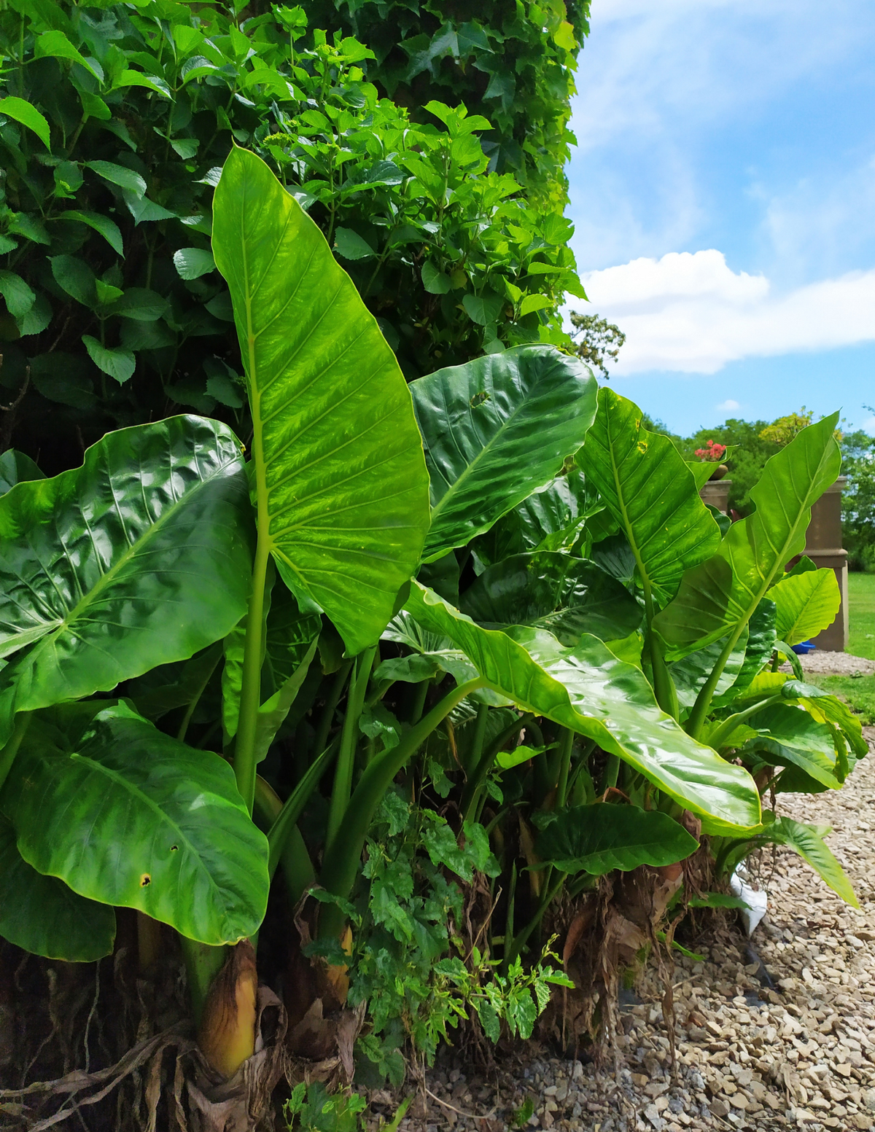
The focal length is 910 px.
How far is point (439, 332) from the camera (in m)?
2.062
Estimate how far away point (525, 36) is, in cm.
286.7
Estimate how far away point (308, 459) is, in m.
1.195
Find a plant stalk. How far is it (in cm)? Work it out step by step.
Pixel: (250, 678)
Edges: (248, 810), (259, 509)
Apparent size = √((259 − 248)² + (810 − 509)²) = 301 px
Real size ≈ 43.1 cm
Distance = focal length × real size / apparent size = 910 × 43.1 / 301 = 130.3 cm
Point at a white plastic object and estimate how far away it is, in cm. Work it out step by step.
Pixel: (751, 901)
Edges: (737, 869), (755, 928)
Apparent size = √((755 − 737)² + (928 − 869)²) = 62 px
Real size ≈ 17.8 cm
Distance = focal length × real size / apparent size = 910 × 17.8 / 62 = 261.3 cm
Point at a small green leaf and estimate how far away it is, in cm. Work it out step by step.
Pixel: (65, 52)
Edges: (38, 38), (102, 71)
Apparent size = √((102 − 38)² + (71 − 38)²) = 72 px
Real size ≈ 11.9 cm
Distance = focal length × real size / apparent size = 910 × 11.9 / 72 = 150.4 cm
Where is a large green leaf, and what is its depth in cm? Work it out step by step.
Pixel: (318, 410)
Edges: (250, 155), (376, 638)
Apparent size = √((376 − 250)² + (638 − 155)²) = 499 px
Real size ≈ 63.8 cm
Distance = focal length × real size / apparent size = 910 × 63.8 / 499 = 116.3 cm
